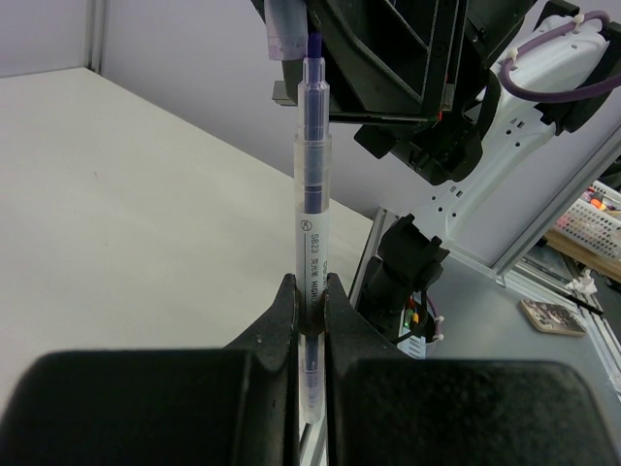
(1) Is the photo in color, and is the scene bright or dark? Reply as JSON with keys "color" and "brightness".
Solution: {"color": true, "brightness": "bright"}
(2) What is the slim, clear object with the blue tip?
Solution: A pen
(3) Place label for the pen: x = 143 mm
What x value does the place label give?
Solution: 143 mm
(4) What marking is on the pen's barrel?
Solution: Small dark printed characters run lengthwise along a pale area of the barrel.
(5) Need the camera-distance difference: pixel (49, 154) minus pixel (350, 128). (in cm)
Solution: -23.3 cm
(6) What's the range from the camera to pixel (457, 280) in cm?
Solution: 75.3 cm
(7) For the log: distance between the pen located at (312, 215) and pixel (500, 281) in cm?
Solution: 81.7 cm
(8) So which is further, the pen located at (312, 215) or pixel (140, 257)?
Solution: pixel (140, 257)
